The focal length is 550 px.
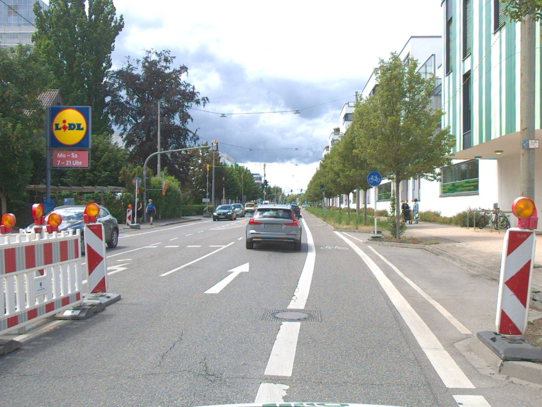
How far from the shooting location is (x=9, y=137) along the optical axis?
98.7 feet

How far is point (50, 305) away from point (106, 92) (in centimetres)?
6517

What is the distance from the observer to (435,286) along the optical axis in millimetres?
10091

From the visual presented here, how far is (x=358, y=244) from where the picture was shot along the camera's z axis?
20.8m

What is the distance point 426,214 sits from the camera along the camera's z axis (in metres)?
40.2

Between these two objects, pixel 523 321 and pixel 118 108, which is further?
pixel 118 108

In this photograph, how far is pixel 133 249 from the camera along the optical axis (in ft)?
61.2

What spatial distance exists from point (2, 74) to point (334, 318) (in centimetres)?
3092

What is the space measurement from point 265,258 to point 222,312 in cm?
761

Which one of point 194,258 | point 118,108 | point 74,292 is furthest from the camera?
point 118,108

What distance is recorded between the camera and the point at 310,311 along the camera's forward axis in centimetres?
747

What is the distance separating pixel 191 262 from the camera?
542 inches

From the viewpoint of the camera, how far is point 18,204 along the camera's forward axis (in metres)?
35.6

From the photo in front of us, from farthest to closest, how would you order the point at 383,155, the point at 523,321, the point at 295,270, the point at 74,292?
the point at 383,155 → the point at 295,270 → the point at 74,292 → the point at 523,321

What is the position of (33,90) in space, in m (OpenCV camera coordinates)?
(-14.92, -6.78, 34.52)

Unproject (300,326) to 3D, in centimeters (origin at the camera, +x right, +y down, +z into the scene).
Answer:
(36, 141, 661)

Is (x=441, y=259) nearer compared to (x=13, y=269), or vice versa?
(x=13, y=269)

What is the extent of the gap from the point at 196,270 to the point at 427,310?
6006 mm

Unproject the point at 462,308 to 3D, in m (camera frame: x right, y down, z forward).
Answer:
(2.79, 1.45, 7.92)

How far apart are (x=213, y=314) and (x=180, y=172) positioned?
6066cm

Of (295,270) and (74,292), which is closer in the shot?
(74,292)

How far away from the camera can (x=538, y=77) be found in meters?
12.1

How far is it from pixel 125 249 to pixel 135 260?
162 inches
